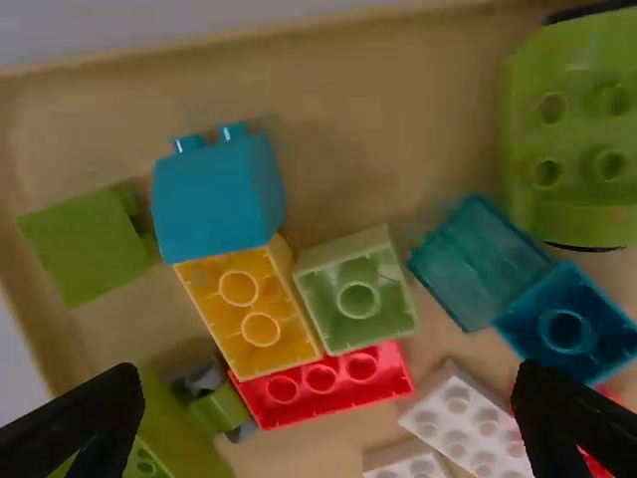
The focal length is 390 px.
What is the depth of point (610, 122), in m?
0.100
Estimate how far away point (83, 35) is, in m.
0.127
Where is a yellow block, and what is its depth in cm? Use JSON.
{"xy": [240, 304], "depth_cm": 12.8}
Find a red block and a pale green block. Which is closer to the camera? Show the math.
Red block: at (323, 382), depth ≈ 15.4 cm
Pale green block: at (358, 293), depth ≈ 13.0 cm
Compare the depths: 13.0 < 15.4
Closer to the camera: pale green block
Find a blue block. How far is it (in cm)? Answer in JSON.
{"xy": [214, 199], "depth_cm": 11.2}
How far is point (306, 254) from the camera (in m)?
0.140
